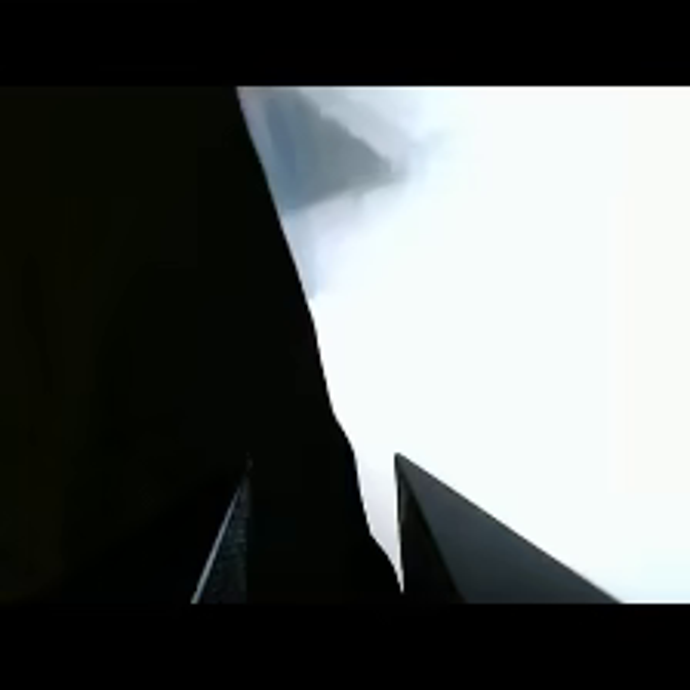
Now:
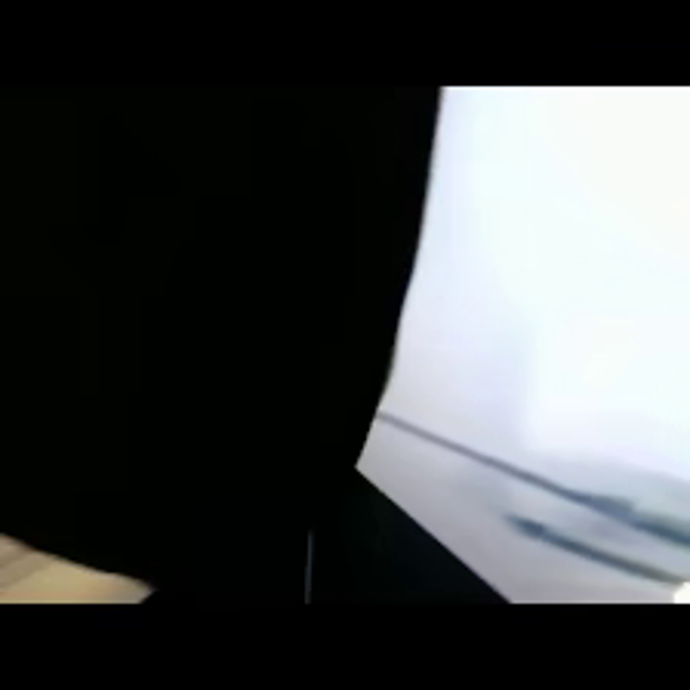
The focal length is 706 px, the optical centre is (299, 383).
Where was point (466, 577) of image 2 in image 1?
on the gripper
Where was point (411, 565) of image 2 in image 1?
on the gripper
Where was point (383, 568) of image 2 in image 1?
on the gripper
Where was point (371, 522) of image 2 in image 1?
on the gripper
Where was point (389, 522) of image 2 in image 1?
on the gripper
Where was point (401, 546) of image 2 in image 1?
on the gripper
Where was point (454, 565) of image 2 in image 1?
on the gripper
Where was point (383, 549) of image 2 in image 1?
on the gripper
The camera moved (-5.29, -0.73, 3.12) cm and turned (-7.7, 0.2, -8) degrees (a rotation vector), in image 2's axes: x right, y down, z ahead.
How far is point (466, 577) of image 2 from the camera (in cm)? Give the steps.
In image 1: it moves with the camera, so can't triangulate
Estimated depth ≈ 10.5 cm
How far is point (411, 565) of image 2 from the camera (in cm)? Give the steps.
In image 1: it moves with the camera, so can't triangulate
Estimated depth ≈ 11.1 cm
